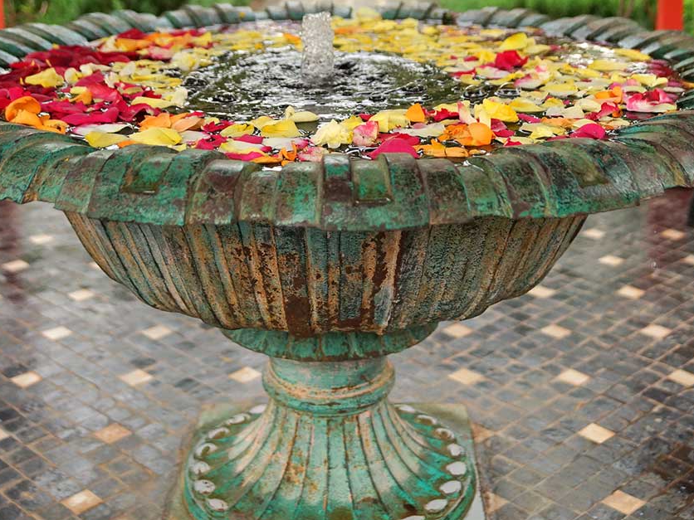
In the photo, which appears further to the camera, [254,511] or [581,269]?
[581,269]

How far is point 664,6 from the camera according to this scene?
5.28 m

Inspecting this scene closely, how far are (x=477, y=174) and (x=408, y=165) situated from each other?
121mm

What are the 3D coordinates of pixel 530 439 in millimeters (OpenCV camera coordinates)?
(578, 567, 3272)

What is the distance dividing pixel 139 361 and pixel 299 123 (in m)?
1.64

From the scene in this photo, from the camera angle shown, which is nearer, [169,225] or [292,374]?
[169,225]

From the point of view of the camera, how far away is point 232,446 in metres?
3.06

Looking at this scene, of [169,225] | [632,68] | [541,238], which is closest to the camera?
[169,225]

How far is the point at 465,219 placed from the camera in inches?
70.3

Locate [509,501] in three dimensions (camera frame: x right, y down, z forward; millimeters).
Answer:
(465, 692, 2977)

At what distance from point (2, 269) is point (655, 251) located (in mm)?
2849

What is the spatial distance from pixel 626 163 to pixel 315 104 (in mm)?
907

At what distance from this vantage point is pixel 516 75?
9.22 ft

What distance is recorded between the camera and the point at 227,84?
278cm

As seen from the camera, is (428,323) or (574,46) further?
(574,46)

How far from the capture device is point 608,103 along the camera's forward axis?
2.48 m

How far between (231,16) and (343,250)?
172 centimetres

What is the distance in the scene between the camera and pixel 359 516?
109 inches

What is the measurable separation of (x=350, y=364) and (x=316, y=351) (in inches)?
7.7

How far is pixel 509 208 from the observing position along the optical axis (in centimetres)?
180

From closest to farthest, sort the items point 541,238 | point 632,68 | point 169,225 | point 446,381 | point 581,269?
point 169,225, point 541,238, point 632,68, point 446,381, point 581,269

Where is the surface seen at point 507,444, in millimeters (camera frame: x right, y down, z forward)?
(502, 578, 3249)

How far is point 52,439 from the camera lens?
3251 mm
